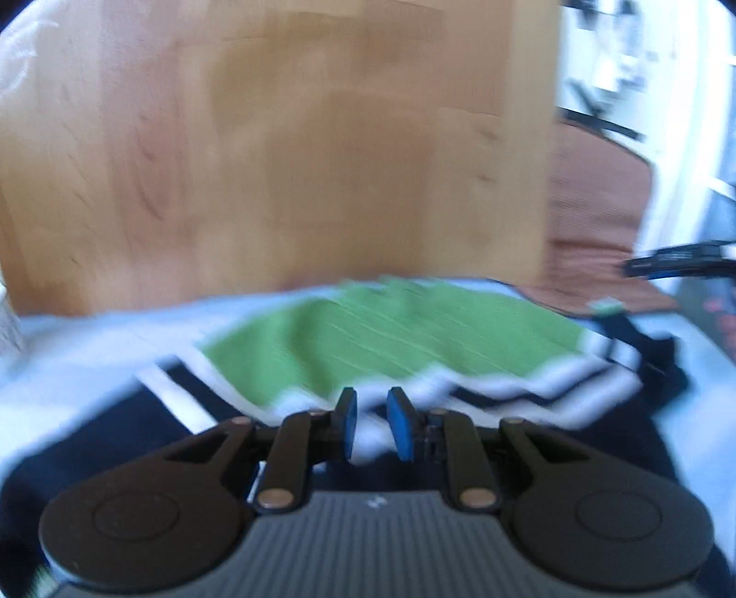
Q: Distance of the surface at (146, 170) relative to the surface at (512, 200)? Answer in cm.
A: Roughly 41.6 cm.
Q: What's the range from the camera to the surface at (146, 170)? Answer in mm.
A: 263 mm.
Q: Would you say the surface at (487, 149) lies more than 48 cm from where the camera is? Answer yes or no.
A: no
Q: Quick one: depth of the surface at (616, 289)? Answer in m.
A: I'd say 0.429 m.
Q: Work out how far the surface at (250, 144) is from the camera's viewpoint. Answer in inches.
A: That's 11.3 in.
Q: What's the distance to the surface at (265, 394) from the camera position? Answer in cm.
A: Approximately 22.1 cm.
